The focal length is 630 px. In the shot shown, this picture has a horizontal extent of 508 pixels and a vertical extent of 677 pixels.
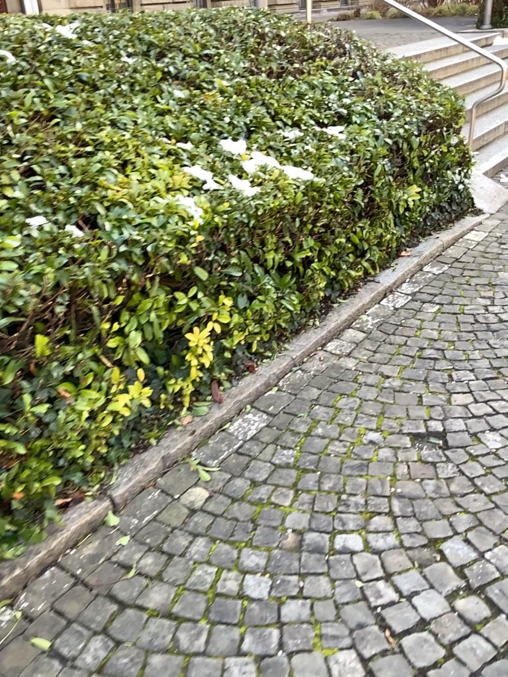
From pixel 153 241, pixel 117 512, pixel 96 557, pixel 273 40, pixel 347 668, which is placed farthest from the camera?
pixel 273 40

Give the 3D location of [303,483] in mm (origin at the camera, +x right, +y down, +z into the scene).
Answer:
(179, 526, 2313)

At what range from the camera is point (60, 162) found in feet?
7.93

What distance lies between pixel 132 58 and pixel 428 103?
2.20 m

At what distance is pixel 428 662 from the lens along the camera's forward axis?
1649 millimetres

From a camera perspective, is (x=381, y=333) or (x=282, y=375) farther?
(x=381, y=333)

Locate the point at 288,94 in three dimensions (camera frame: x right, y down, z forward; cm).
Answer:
(20, -143, 367)

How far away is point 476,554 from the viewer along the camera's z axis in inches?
76.5

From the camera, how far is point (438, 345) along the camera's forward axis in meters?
3.17

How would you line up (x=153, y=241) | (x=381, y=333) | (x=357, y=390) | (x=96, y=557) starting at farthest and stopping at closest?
(x=381, y=333) > (x=357, y=390) > (x=153, y=241) > (x=96, y=557)

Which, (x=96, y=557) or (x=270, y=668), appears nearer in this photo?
(x=270, y=668)

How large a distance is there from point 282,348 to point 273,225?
0.61m

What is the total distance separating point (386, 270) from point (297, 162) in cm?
112

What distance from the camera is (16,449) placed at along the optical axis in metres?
1.99

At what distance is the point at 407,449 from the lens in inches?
96.1

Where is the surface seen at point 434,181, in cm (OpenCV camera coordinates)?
(127, -110, 440)

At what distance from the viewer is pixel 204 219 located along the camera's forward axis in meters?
2.60

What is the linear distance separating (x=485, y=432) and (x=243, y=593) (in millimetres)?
1179

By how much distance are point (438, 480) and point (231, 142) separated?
186 centimetres

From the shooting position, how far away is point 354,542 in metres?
2.03

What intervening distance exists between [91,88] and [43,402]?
1611 mm

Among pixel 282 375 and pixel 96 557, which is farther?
pixel 282 375

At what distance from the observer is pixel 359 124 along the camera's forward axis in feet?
12.3
